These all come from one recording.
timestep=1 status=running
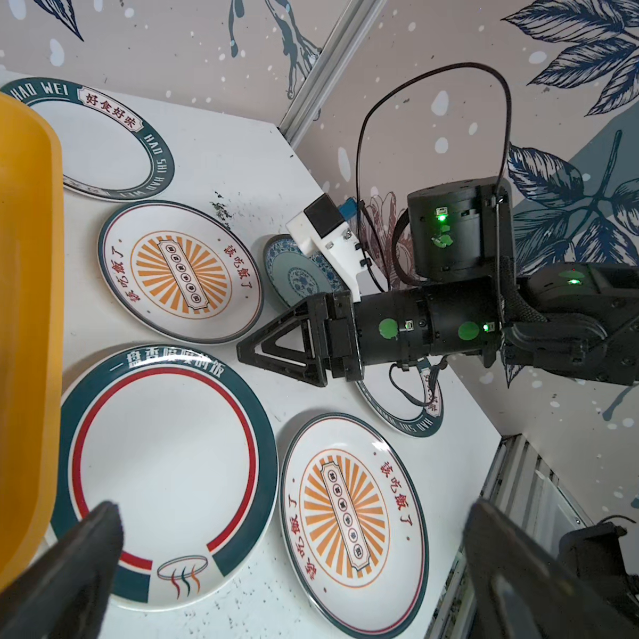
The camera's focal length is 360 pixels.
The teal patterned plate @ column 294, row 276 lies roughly 42.6cm from the fingertips.
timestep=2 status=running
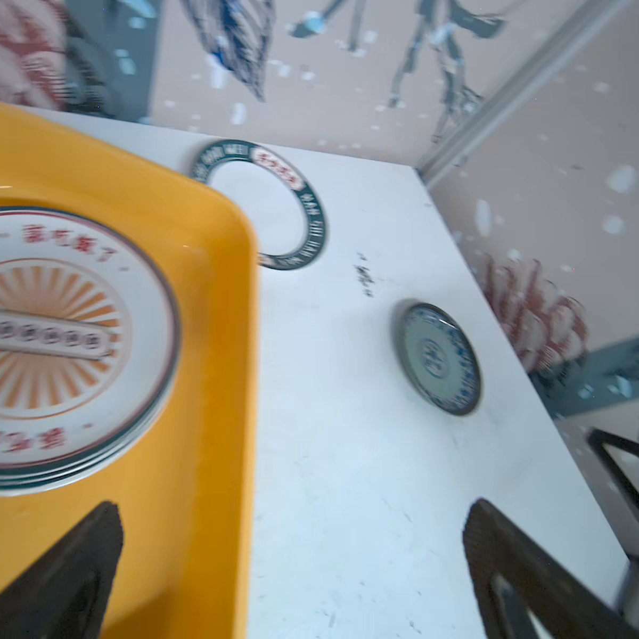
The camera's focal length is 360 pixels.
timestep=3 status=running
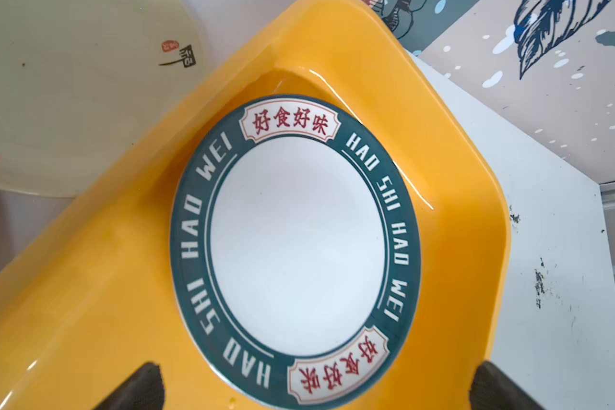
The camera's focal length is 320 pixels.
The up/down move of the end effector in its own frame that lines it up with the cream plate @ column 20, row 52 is 7.3cm up.
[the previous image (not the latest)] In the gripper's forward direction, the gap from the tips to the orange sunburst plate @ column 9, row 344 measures 14.4cm.
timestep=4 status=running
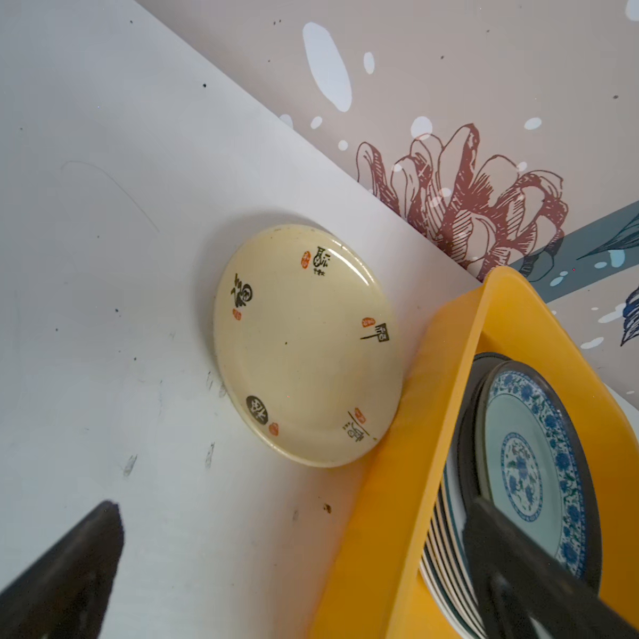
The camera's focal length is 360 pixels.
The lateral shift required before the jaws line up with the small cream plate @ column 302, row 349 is 1.0cm right.
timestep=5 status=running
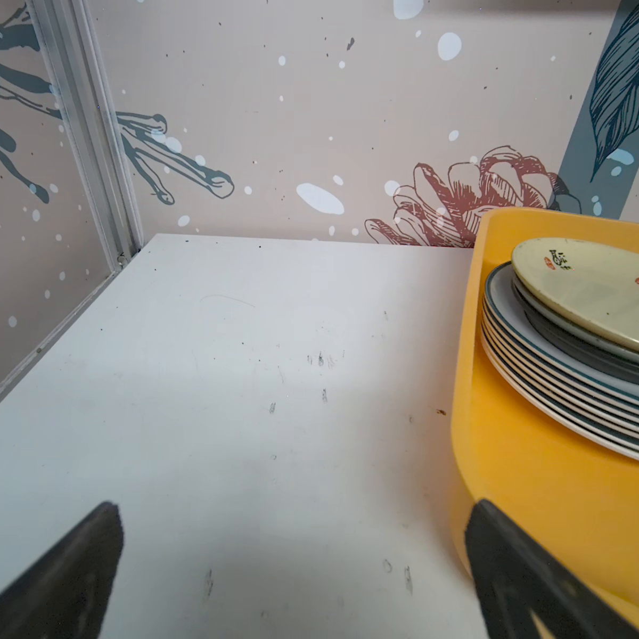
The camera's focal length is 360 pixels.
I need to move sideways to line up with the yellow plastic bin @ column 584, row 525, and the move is 15.9cm right.
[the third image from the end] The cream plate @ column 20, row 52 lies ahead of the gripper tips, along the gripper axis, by 12.9cm.
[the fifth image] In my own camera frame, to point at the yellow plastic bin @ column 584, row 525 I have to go down.
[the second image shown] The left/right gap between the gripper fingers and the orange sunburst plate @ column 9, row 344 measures 18.3cm left.
